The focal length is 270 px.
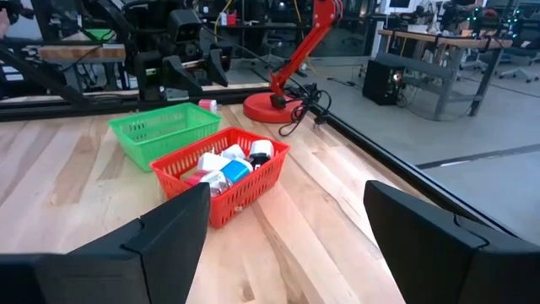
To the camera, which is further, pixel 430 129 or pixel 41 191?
pixel 430 129

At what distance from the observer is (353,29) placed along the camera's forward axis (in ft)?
15.99

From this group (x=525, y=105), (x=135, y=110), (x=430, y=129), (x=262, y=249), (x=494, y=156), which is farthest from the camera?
(x=525, y=105)

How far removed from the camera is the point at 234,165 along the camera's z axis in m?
0.32

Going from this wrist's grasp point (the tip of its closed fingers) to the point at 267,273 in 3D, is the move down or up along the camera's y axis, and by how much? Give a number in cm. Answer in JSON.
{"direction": "down", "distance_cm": 10.0}

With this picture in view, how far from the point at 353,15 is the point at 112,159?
196.19 inches

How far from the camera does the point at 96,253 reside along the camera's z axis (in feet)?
0.19

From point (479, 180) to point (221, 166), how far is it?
2.27 meters

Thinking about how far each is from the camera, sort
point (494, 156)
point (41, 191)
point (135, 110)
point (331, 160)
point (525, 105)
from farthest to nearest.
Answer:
point (525, 105)
point (494, 156)
point (135, 110)
point (331, 160)
point (41, 191)

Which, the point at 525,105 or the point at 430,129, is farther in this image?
the point at 525,105

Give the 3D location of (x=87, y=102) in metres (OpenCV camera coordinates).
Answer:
(-0.397, -0.106, 0.592)

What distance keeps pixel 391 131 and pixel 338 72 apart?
243.9cm

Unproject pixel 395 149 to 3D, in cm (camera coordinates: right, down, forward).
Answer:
(106.5, -1.5, 233.4)

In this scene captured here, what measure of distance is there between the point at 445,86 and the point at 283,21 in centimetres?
248.5

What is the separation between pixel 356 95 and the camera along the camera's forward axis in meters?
3.69

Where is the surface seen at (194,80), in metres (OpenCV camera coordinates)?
(-0.127, -0.119, 0.463)

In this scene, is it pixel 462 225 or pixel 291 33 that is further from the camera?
pixel 291 33

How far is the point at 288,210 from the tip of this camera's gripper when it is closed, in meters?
0.25

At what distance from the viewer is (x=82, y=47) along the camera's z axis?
4.726ft

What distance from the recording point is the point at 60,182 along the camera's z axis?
38.0 cm

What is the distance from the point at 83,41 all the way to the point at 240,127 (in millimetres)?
1494

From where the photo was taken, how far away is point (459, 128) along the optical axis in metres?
2.79

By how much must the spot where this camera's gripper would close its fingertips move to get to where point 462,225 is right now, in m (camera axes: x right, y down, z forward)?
(0.038, 0.000, -0.040)

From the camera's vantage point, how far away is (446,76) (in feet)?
9.67

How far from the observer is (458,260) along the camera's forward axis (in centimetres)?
6.2

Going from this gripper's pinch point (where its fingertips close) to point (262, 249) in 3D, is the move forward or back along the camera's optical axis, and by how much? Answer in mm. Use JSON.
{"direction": "forward", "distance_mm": 184}

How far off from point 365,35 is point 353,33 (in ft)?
0.71
